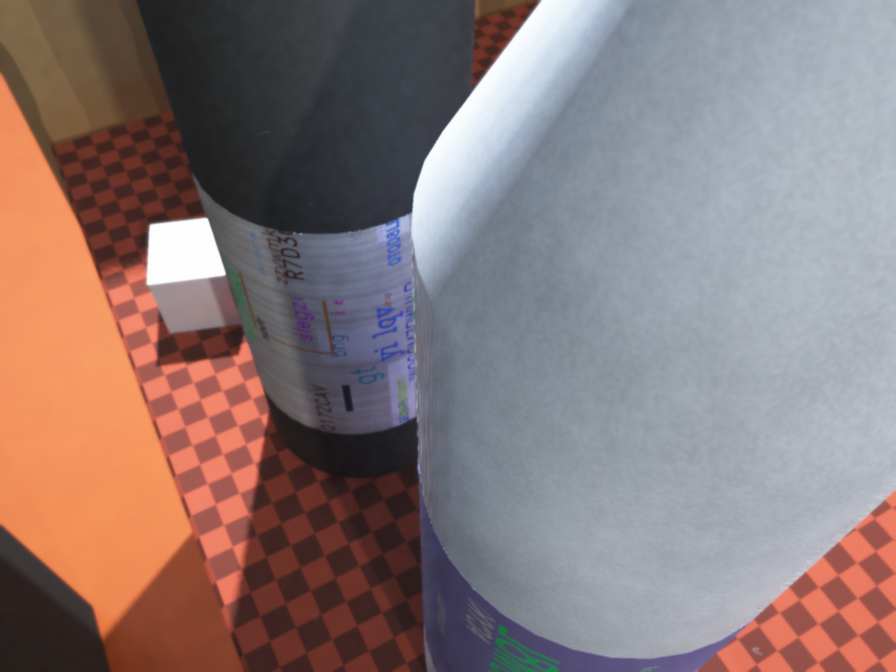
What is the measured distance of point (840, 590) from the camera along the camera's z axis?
32.0cm

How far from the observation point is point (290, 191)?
8.20 inches

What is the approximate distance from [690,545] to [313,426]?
22.5cm

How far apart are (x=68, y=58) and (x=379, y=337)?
35.9 cm

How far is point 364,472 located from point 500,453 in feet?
0.779

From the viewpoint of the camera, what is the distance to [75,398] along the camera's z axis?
1100mm

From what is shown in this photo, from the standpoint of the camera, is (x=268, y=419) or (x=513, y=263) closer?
(x=513, y=263)

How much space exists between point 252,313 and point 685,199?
0.209 m

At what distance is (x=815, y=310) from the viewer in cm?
8.2

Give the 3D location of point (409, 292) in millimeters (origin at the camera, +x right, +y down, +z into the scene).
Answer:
(-13, -14, 254)

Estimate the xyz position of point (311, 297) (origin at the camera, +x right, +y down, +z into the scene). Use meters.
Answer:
(-0.043, -0.012, 0.244)

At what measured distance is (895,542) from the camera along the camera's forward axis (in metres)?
0.333

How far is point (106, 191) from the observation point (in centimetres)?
45.0

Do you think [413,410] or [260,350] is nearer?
[260,350]

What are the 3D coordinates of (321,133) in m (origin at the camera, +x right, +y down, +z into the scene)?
(-0.031, -0.050, 0.193)

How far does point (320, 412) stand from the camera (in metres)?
0.302

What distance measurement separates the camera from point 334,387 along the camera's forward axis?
0.286 metres

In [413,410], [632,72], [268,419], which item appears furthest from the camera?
[268,419]

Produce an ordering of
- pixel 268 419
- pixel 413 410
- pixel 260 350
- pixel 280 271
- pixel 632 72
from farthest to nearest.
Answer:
pixel 268 419
pixel 413 410
pixel 260 350
pixel 280 271
pixel 632 72

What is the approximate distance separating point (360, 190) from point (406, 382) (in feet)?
0.336

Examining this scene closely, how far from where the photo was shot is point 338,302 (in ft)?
0.807

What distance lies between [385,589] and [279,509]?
5.8 centimetres

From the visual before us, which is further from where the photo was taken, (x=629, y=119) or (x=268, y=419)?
(x=268, y=419)
